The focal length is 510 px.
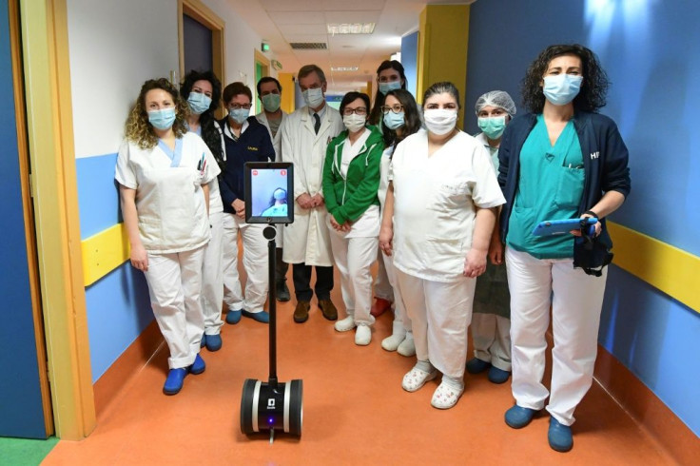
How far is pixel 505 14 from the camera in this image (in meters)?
4.20

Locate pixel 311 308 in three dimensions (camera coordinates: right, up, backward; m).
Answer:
(-0.27, -0.52, -3.52)

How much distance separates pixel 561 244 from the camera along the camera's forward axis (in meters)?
1.86

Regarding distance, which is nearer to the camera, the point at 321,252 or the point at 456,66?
the point at 321,252

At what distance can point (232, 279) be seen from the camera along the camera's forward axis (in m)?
3.23

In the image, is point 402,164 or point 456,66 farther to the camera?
point 456,66

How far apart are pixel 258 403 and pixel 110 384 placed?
792mm

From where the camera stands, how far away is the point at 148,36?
275 cm

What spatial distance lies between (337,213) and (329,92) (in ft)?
55.1

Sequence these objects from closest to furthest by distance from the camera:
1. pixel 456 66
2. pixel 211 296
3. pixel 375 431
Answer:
1. pixel 375 431
2. pixel 211 296
3. pixel 456 66

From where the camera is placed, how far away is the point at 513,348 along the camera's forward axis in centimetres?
215

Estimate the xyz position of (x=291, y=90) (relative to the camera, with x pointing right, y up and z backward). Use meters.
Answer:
(-1.41, 3.42, -12.26)

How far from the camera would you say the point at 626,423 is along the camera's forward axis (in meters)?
2.18

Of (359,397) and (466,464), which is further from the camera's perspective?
(359,397)

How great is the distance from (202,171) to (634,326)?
2109 mm

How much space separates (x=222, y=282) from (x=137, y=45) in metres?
1.32

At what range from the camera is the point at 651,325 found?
2.11 metres

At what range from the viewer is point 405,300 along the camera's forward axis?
2.39m

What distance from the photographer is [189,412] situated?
2236mm

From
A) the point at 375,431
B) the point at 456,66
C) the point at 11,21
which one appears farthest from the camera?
the point at 456,66

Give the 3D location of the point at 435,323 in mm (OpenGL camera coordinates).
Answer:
(380, -406, -2273)

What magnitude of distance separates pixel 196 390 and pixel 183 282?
1.69 ft

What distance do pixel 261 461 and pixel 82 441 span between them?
0.73 meters
